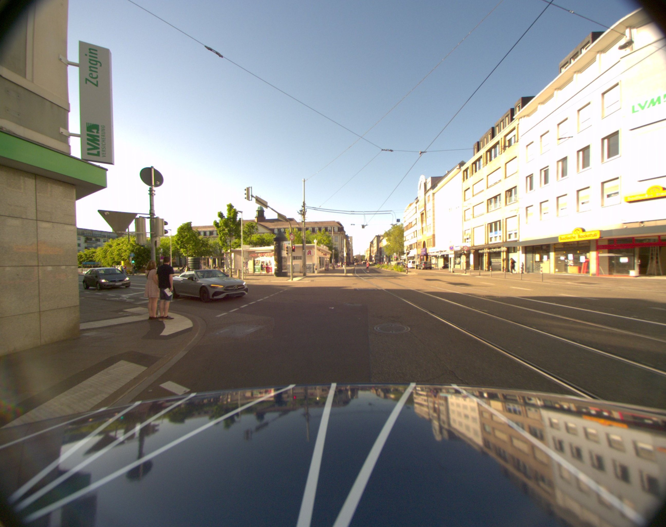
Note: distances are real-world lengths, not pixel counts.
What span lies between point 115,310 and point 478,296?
14757 millimetres

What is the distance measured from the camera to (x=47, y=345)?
456cm

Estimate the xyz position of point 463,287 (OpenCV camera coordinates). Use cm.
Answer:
(752, 124, 1359)

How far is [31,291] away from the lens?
14.3 ft

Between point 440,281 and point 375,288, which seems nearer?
point 375,288

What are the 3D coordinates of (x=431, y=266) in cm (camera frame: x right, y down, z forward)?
(1858, 6, 4457)

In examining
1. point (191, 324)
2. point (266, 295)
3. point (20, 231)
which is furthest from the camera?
point (266, 295)

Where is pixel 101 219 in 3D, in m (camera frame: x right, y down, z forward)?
(-6.43, -1.30, 6.47)

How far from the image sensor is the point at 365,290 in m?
13.0

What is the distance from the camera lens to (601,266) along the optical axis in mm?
16762

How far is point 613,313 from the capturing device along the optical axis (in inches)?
265

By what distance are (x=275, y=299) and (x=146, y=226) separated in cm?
551

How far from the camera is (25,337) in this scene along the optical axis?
426cm

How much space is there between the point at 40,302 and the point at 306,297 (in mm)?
8012

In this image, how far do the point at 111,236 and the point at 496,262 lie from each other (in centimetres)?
3502

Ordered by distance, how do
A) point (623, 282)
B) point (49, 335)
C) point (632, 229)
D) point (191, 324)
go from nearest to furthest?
point (49, 335)
point (191, 324)
point (632, 229)
point (623, 282)

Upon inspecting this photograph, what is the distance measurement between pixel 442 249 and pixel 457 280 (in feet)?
101

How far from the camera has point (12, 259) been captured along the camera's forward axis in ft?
13.5

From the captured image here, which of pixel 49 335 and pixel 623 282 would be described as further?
pixel 623 282

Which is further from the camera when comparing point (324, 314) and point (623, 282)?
point (623, 282)

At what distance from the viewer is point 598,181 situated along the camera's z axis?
16.5m

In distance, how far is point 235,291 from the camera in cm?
1018

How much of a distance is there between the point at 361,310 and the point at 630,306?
891 cm
